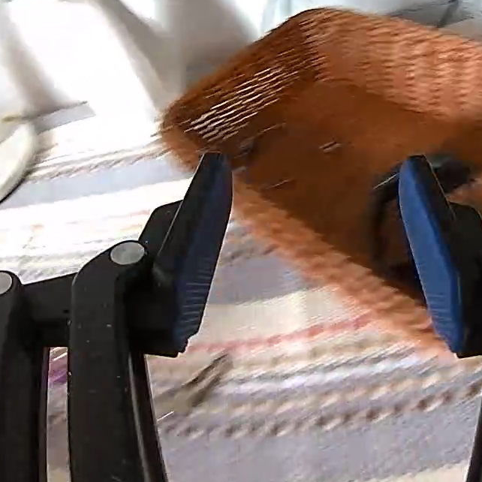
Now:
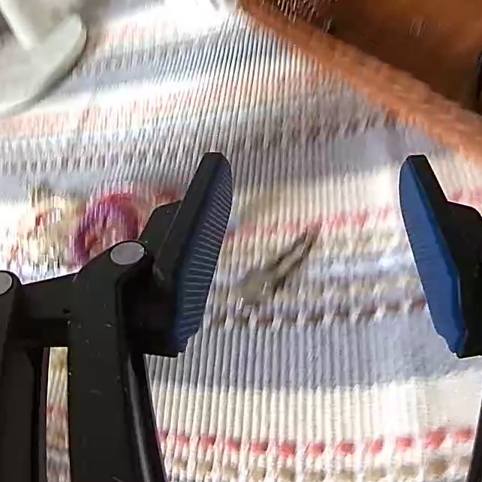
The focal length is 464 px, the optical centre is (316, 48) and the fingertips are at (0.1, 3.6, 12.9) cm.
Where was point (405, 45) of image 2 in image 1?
[322, 166]
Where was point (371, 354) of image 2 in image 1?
[279, 465]
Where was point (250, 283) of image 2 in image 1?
[174, 396]
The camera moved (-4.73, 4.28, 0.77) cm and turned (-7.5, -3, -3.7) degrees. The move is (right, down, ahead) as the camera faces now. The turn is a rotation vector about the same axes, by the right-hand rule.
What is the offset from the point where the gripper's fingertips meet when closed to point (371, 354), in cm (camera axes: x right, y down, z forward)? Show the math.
In image 1: (279, 465)
Lens distortion: too large to triangulate
Depth ≈ 17.7 cm
Right of the camera ≈ 2.5 cm
Down from the camera ≈ 14.0 cm
From the fingertips = (right, down, depth) - fingertips = (2.5, 14.0, 17.7) - (0.1, 3.6, 12.9) = (2.4, 10.4, 4.8) cm
Between the fingers? no
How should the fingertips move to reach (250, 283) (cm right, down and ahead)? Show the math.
In image 1: (174, 396)
Lens distortion: too large to triangulate
Depth ≈ 22.2 cm
Right of the camera ≈ -3.5 cm
Down from the camera ≈ 12.5 cm
From the fingertips = (right, down, depth) - fingertips = (-3.5, 12.5, 22.2) - (0.1, 3.6, 12.9) = (-3.6, 8.9, 9.3) cm
Between the fingers? no
